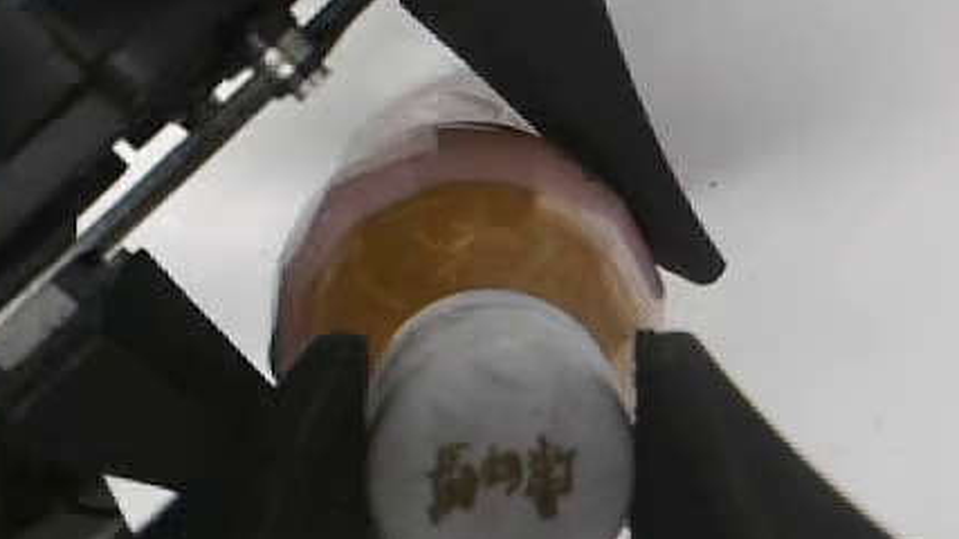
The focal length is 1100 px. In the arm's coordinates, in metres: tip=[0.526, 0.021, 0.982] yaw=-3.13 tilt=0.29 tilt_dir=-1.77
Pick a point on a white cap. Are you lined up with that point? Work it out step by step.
White cap: pixel (499, 472)
Going straight down, the gripper lands at: (504, 416)
Gap right in the picture ≈ -0.001 m
Gap up in the picture ≈ -0.003 m
Picture right, in the arm's axes = (cos(yaw), sin(yaw)) = (cos(-3.13), sin(-3.13)) = (-1.000, -0.012)
Picture up, in the arm's axes = (-sin(yaw), cos(yaw)) = (0.012, -1.000)
Move = gap right × picture right + gap up × picture up = -0.001 × (-1.000, -0.012) + (-0.003) × (0.012, -1.000) = (0.001, 0.003) m
Target = tip + move = (0.526, 0.021) + (0.001, 0.003) = (0.527, 0.024) m
Distance to move = √(0.001² + 0.003²) = 0.003 m
Lined up (within 0.02 m)? 0.003 < 0.02, so yes
